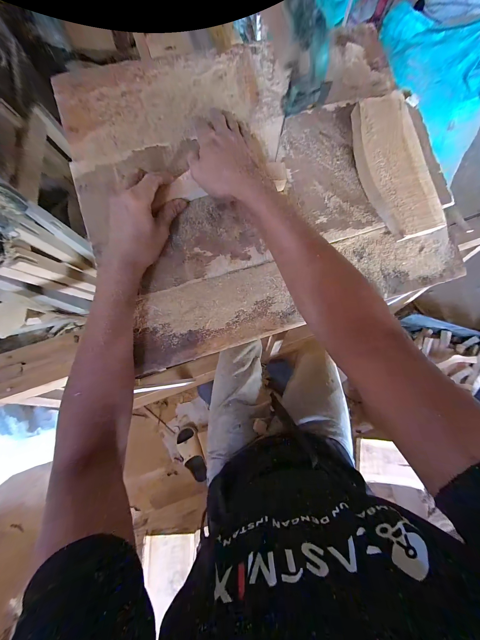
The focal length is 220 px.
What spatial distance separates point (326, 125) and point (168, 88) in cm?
27.9

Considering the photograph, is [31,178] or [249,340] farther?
[31,178]

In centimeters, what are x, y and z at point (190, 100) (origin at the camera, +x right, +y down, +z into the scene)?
(-8.4, -37.2, 37.8)

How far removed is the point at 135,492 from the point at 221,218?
1.232 metres

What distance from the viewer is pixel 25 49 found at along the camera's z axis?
81.1 centimetres

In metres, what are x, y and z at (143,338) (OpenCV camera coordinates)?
(-0.146, 0.027, 0.337)

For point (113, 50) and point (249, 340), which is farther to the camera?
point (113, 50)

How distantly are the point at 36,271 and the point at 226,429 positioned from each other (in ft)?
2.084

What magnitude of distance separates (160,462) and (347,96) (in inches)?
56.56

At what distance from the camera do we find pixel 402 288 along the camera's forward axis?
0.383m

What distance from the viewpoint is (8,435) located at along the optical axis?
0.777 m

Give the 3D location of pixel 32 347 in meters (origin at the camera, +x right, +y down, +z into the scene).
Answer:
(-0.491, 0.065, 0.527)

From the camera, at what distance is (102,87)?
38.0 centimetres

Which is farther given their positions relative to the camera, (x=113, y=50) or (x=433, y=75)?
(x=113, y=50)

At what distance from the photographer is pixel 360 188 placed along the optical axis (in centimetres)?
38.6

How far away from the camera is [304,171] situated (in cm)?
38.2

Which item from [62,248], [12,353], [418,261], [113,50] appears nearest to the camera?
[418,261]

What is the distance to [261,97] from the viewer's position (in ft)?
1.286

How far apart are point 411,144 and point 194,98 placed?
0.376 meters

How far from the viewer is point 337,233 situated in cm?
37.4

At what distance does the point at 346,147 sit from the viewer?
0.391m

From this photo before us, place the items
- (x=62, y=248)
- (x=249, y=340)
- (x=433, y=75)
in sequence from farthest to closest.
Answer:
(x=433, y=75)
(x=62, y=248)
(x=249, y=340)

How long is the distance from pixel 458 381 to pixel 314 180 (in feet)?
3.792
